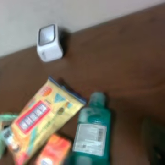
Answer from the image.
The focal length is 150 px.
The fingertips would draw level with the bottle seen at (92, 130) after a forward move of 15.2 centimeters.
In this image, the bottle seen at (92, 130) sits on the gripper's right.
